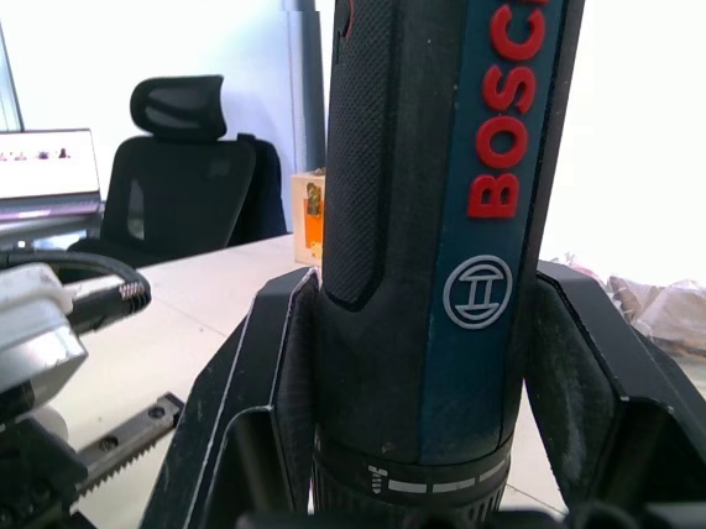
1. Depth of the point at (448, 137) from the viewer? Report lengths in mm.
61
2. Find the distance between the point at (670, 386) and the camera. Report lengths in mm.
59
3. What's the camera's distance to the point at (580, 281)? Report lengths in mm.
76
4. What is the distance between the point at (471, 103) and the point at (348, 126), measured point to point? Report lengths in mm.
17
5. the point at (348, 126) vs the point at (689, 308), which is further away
point at (689, 308)
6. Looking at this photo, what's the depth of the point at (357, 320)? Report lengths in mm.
73
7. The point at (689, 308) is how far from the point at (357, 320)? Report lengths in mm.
492
